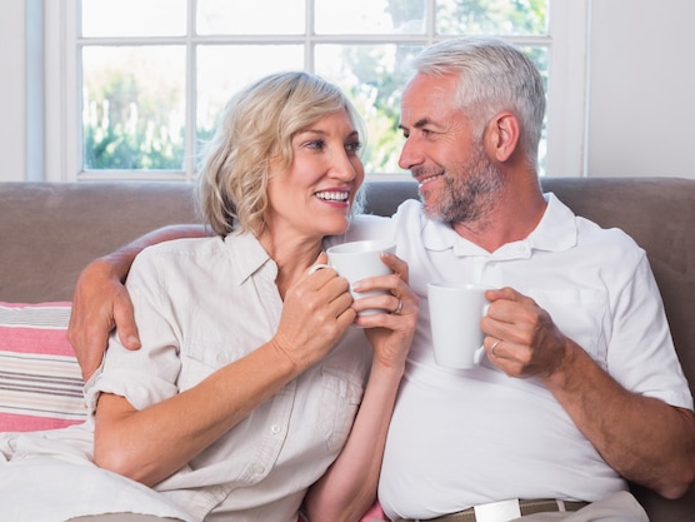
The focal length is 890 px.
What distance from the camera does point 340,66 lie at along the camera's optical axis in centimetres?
258

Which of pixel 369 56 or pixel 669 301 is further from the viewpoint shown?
pixel 369 56

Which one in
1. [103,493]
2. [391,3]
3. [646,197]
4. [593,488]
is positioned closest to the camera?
[103,493]

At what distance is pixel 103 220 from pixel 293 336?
0.78m

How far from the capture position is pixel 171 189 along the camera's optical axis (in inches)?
78.7

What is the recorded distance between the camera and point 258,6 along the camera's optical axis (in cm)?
259

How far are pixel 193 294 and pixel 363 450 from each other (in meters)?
0.42

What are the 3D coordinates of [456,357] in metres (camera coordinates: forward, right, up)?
(1.30, 0.16, -0.14)

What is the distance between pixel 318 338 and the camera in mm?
1361

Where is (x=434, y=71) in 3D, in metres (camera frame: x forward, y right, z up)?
(1.78, 0.17, 0.38)

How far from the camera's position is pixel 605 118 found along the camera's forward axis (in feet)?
7.61

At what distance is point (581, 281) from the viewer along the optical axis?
1.67 metres

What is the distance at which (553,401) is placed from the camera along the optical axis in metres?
1.59

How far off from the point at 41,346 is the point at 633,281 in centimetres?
113

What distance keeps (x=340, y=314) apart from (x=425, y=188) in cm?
49

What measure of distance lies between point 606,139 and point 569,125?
0.18 metres

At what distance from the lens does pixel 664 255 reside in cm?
186

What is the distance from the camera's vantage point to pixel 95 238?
6.42ft

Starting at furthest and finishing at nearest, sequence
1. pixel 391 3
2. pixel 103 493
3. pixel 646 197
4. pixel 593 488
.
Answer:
1. pixel 391 3
2. pixel 646 197
3. pixel 593 488
4. pixel 103 493

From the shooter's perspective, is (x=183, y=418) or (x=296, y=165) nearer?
(x=183, y=418)

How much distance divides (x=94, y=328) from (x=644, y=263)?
3.34 feet

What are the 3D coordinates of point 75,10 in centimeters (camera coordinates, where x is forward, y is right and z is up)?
(260, -80, 73)

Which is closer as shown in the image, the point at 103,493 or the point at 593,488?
the point at 103,493
